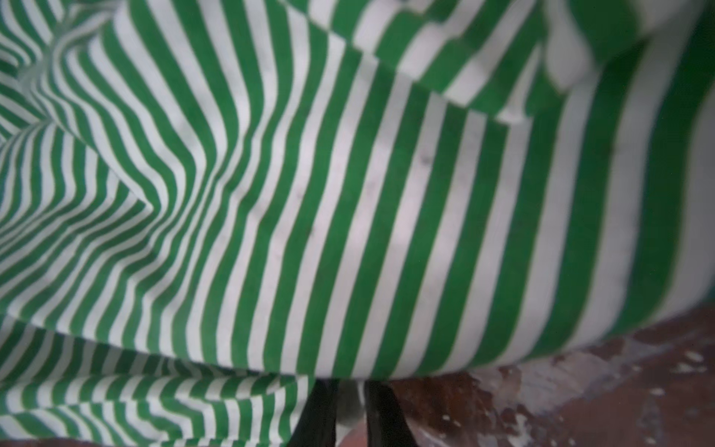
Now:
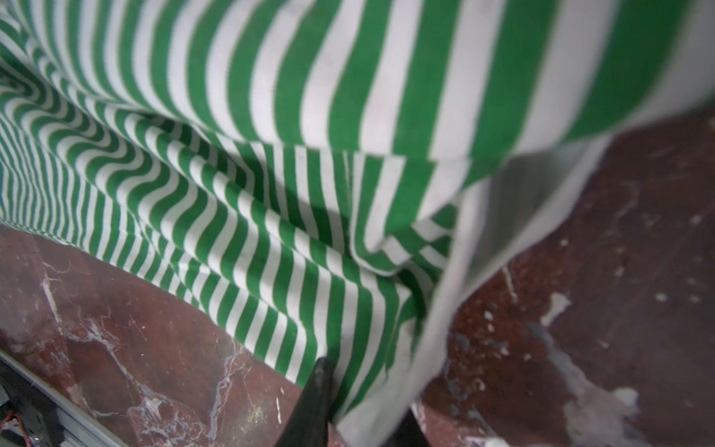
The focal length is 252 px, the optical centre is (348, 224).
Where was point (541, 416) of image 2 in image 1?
out of view
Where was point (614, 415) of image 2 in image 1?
out of view
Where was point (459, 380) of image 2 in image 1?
out of view
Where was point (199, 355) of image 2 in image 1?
out of view
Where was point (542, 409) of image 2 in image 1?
out of view
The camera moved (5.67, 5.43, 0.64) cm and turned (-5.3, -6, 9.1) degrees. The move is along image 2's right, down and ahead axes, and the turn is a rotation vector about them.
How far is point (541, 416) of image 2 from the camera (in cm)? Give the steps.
Same point in image 1: out of view, so can't triangulate
Estimated depth ~ 7.9 cm
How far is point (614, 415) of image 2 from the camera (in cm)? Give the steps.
Same point in image 1: out of view, so can't triangulate
Estimated depth ~ 7.2 cm
